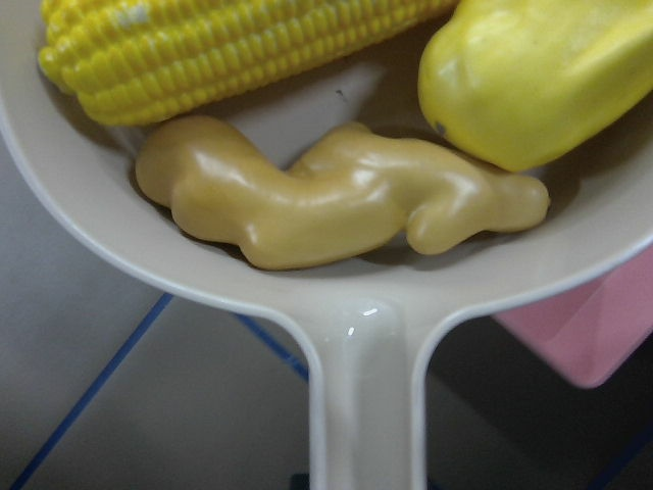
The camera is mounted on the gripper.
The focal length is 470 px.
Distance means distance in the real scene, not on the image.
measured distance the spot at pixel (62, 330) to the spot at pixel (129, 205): 0.41 m
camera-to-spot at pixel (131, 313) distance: 0.47 m
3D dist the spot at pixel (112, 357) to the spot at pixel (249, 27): 0.42 m
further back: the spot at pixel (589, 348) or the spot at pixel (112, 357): The spot at pixel (112, 357)
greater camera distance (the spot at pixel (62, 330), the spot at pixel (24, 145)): The spot at pixel (62, 330)
